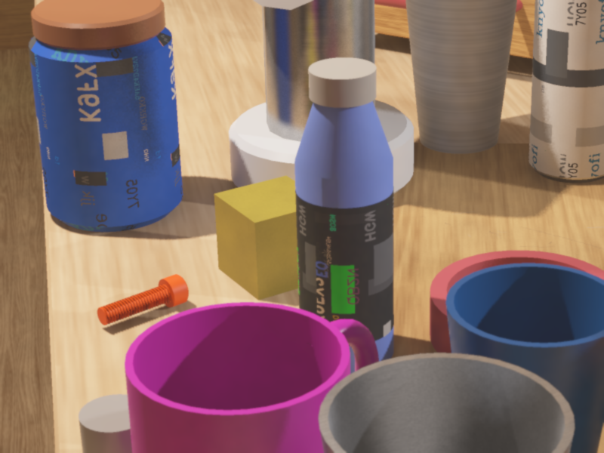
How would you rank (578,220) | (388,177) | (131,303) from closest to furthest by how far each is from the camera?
(388,177)
(131,303)
(578,220)

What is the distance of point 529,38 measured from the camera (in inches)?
41.23

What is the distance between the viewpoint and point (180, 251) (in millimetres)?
816

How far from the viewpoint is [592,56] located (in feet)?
2.76

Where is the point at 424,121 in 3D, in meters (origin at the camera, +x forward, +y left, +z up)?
(0.931, -0.078, 0.067)

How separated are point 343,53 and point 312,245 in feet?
0.68

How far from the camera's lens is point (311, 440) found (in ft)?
1.70

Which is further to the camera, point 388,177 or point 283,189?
point 283,189

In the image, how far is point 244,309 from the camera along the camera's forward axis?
576 mm

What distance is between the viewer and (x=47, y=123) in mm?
821

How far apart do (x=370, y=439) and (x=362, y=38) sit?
15.30 inches

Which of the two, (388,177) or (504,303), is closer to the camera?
(504,303)

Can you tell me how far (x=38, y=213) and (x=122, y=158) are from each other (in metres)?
1.93

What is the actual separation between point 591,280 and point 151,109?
12.82 inches

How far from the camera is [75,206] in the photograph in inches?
32.76

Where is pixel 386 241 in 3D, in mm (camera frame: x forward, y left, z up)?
(666, -39, -7)

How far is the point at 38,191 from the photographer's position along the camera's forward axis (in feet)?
9.17
